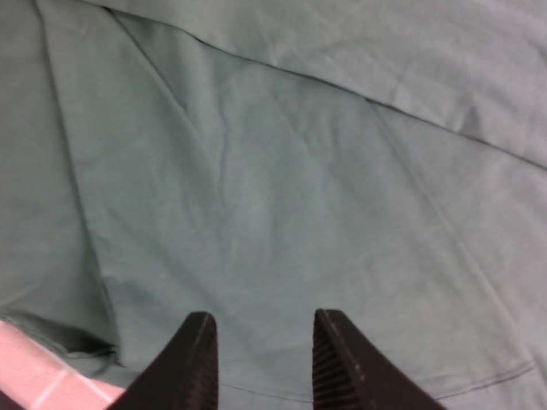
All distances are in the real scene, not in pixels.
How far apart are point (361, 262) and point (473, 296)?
72 mm

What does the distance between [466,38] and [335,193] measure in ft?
0.435

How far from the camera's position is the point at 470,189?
1.094 ft

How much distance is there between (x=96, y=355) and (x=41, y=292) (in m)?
0.049

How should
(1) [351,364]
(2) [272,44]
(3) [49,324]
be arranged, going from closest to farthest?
(1) [351,364], (3) [49,324], (2) [272,44]

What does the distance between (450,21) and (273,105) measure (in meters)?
0.127

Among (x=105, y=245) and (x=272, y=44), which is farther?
(x=272, y=44)

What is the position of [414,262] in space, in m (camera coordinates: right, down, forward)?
(0.087, 0.035, 0.323)

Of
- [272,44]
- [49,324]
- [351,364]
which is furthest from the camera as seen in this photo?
[272,44]

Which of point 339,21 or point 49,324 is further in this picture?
point 339,21

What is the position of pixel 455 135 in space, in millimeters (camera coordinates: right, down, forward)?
(115, -44, 336)

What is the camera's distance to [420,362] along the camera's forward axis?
0.319m

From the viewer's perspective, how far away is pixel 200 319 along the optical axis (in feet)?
0.359

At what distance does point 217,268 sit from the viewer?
0.309 m

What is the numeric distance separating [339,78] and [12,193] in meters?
0.213

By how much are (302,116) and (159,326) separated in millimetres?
155

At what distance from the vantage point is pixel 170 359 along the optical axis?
0.298 ft

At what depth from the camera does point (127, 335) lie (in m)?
0.298

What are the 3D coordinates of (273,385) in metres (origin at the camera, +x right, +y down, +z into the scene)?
(0.000, 0.108, 0.308)

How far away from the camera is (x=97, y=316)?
0.300 meters

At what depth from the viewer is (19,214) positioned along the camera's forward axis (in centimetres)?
30.3

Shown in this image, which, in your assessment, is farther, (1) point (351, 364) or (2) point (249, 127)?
(2) point (249, 127)

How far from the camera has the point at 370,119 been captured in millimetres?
331
